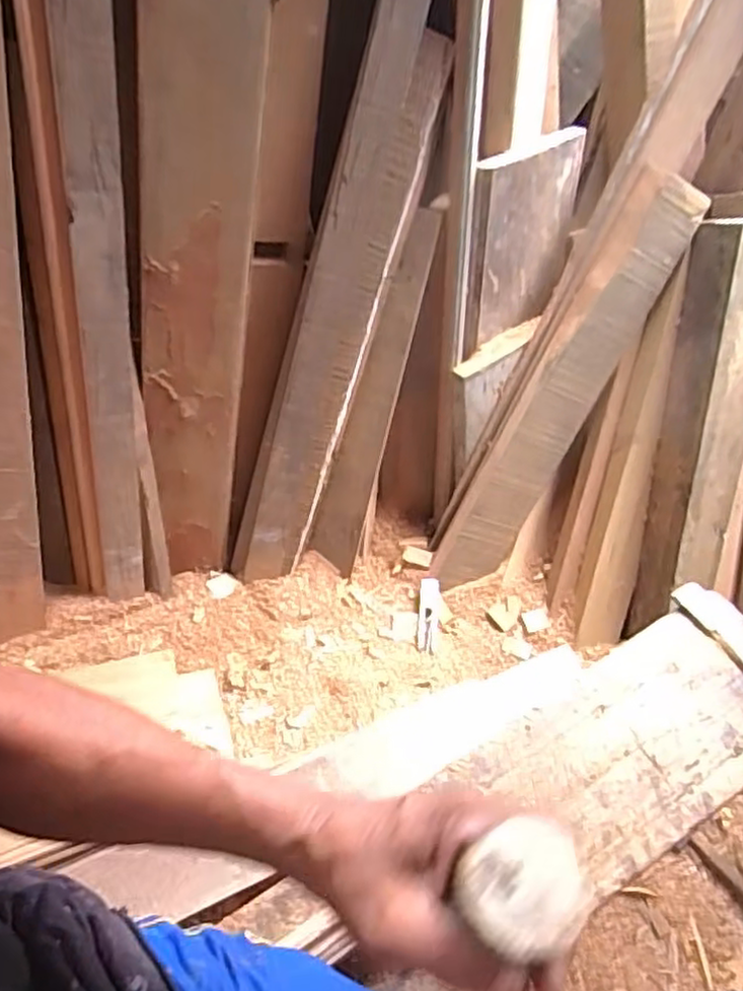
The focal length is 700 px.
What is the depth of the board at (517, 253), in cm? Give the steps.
Edge pixels: (580, 127), (469, 353)
True size ≈ 35.3 cm
Size in the image = √((580 - 469)² + (353 - 127)²) = 252 px
Distance from the camera = focal length · true size / size in the image = 700 · 35.3 / 252 = 98.1 cm
